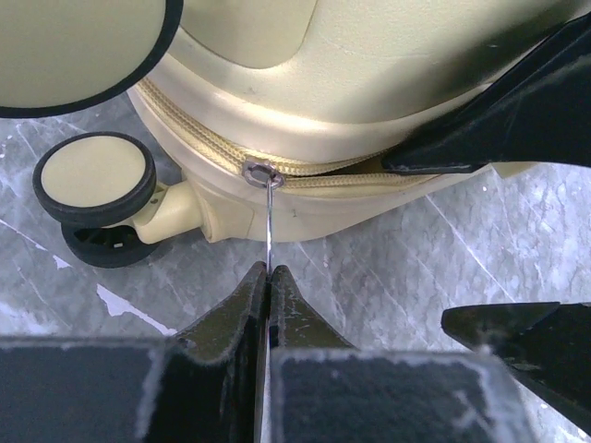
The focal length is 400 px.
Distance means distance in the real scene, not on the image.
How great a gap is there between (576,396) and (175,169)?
225mm

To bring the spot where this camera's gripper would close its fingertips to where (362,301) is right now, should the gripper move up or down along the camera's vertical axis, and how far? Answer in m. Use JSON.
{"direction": "down", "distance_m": 0.031}

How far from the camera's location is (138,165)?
190 mm

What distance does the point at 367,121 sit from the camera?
0.12 metres

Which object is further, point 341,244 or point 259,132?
point 341,244

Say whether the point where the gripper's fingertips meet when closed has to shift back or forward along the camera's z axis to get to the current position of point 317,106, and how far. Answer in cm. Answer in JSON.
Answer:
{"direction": "back", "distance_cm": 3.7}

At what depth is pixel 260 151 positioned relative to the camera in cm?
12.8

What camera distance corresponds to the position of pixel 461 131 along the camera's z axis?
11.0 cm

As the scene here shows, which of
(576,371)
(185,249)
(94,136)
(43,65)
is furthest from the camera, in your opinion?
(185,249)

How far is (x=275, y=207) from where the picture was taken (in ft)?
0.52

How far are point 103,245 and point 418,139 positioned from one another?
16.1 cm

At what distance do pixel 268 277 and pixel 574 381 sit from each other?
0.10 meters

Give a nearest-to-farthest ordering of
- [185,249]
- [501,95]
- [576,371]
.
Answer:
[501,95] < [576,371] < [185,249]

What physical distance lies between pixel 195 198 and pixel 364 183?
0.09m

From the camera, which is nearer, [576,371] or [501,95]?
[501,95]

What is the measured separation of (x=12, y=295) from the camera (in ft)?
0.67

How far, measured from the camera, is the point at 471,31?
9.7 centimetres

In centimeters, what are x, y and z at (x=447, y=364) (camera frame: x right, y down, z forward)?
(1.3, 1.2, 3.3)

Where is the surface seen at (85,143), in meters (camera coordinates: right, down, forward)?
(-0.104, -0.038, 0.194)

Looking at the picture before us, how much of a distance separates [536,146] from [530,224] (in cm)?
25.2

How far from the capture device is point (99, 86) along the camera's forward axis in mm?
85

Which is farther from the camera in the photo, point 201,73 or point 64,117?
point 64,117

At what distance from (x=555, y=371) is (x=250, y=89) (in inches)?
5.22

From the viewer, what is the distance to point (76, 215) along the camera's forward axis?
0.573ft

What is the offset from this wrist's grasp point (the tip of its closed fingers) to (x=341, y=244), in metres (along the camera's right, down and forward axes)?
(0.038, -0.004, 0.111)

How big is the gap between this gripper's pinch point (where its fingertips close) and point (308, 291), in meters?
0.10

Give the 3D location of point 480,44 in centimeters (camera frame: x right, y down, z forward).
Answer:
(4.7, -4.5, 10.2)
